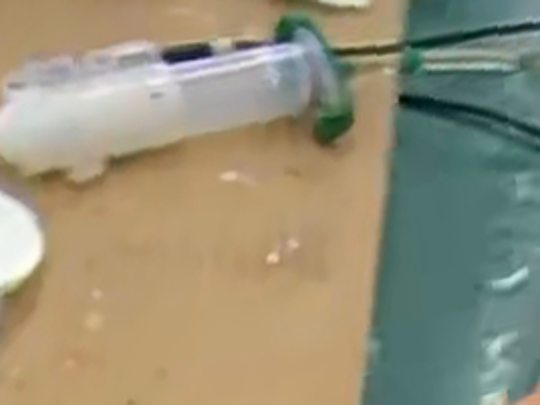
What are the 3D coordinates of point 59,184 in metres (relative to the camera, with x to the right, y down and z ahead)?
(-0.069, -0.006, 0.529)

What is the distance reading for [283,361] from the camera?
47.0cm

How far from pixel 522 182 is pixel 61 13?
0.656ft

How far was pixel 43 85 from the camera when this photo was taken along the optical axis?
53.6cm

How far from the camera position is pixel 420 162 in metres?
0.57

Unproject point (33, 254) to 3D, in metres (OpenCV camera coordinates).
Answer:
(-0.069, 0.015, 0.476)

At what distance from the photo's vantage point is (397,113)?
579 millimetres

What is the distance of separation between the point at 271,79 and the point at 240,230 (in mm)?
64

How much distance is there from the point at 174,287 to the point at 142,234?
0.106 feet

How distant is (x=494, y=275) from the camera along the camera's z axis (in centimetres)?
51.6

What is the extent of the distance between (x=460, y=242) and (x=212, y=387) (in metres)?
0.11

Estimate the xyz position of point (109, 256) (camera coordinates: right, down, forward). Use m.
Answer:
(-0.050, 0.017, 0.504)

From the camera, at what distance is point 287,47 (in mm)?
559

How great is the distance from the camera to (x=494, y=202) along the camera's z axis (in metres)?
0.55

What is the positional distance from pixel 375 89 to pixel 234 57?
58 millimetres

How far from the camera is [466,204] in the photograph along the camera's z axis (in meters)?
0.55

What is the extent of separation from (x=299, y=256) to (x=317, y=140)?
67mm

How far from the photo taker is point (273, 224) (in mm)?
521
